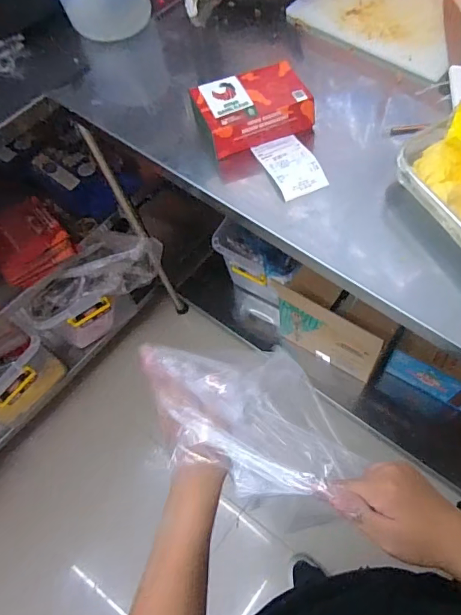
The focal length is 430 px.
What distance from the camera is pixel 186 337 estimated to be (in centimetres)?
153.1

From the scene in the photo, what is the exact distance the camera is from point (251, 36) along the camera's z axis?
926 mm

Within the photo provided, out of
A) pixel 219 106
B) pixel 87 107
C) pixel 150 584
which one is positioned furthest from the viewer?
pixel 87 107

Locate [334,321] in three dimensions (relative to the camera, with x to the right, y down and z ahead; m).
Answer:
(0.281, 0.042, 1.075)

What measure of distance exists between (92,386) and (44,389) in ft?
0.51

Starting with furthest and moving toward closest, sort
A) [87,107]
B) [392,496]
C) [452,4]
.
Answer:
1. [87,107]
2. [452,4]
3. [392,496]

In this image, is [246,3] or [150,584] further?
[246,3]

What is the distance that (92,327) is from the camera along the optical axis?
133.2 cm

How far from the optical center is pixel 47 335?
1.25 meters

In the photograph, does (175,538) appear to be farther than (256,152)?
No

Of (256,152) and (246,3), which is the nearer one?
(256,152)

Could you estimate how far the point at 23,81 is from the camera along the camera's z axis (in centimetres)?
91.1

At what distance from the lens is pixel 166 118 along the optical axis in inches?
43.01

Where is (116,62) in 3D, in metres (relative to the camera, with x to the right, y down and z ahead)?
(-0.217, -0.500, 0.982)

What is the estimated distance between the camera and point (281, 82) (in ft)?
2.37

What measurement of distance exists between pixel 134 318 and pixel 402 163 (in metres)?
1.04

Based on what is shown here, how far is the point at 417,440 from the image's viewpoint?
1.16m

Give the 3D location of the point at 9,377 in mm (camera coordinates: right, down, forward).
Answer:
(-507, 178, 1123)

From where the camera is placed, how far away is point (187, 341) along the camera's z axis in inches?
60.28

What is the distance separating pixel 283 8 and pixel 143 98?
1.180 feet

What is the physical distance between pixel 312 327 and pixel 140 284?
49.1cm

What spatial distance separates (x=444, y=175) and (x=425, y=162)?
4.2 cm

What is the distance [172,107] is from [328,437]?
932mm
